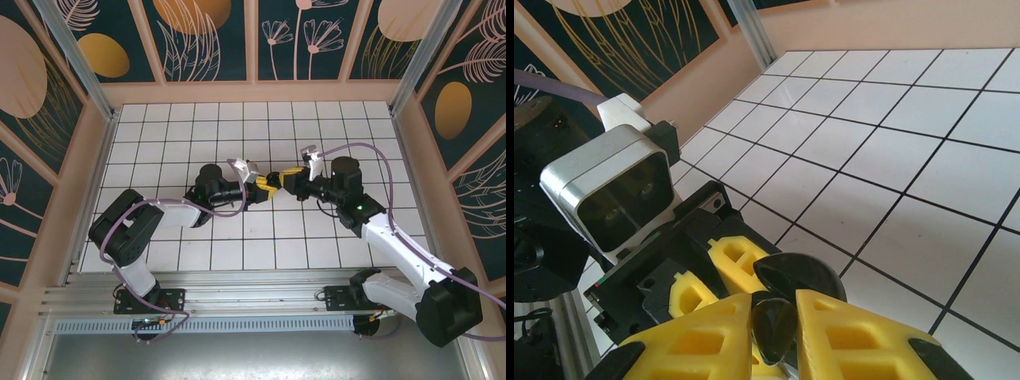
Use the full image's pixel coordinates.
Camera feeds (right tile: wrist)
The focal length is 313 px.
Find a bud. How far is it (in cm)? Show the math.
Pixel: (773, 329)
Endpoints: (772, 298), (777, 363)
Size in pixels = √((777 - 772)² + (363 - 298)²) = 65 px
Physical size ≈ 1.7 cm
Distance = focal length · physical size / size in pixels = 313 · 1.7 / 65 = 8.2 cm
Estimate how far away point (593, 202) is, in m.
0.111
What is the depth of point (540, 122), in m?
0.172
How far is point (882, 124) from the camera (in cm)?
46.9
